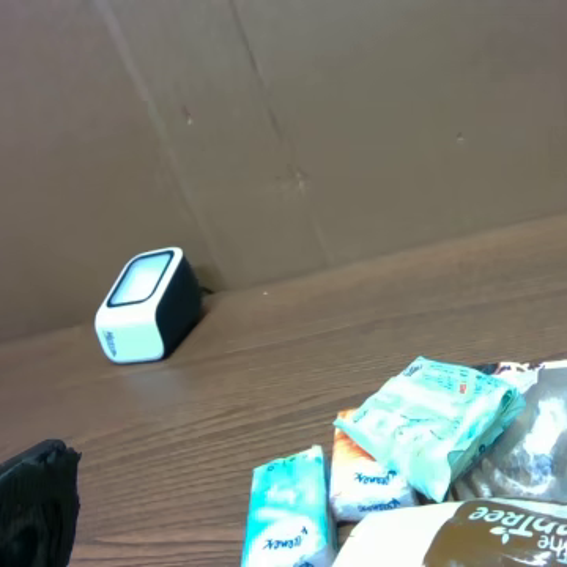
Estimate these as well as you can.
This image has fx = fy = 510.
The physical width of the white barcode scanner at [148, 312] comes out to 0.13m.
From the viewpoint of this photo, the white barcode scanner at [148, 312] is 0.55m away.
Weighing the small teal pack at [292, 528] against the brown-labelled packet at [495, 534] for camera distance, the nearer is the brown-labelled packet.
